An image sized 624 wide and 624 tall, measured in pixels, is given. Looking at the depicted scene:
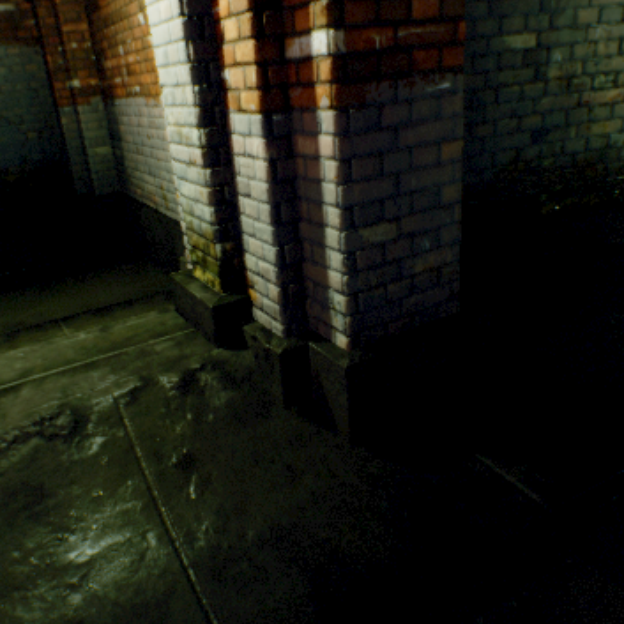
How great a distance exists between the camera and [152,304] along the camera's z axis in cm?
432

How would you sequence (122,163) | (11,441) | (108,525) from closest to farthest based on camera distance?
(108,525) → (11,441) → (122,163)

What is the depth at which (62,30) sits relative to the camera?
5683mm

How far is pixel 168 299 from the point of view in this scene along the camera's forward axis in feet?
14.5

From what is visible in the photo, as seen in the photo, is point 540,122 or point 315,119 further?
point 540,122

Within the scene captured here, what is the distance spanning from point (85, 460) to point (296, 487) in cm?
86

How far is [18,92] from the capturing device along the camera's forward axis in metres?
6.21

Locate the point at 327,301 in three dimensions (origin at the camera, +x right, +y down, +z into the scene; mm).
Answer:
(59, -53, 2505)

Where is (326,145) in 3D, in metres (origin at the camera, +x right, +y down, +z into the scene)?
(0.05, -0.65, 2.18)

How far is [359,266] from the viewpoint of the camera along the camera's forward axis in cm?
237

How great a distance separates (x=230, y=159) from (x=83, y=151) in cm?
452

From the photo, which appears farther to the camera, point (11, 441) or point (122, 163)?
point (122, 163)

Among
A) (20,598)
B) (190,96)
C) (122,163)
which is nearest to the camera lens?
(20,598)

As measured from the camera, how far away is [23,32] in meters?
6.03

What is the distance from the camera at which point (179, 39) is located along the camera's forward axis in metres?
2.40

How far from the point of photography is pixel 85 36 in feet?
19.1

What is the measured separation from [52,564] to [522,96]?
11.0 feet

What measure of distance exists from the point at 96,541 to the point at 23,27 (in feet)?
20.3

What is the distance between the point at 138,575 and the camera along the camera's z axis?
6.45ft

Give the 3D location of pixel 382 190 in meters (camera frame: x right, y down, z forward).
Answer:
(0.28, -0.50, 2.31)

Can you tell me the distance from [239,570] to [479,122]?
2692 mm

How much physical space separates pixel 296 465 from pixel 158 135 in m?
3.47

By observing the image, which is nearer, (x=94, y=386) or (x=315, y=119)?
(x=315, y=119)
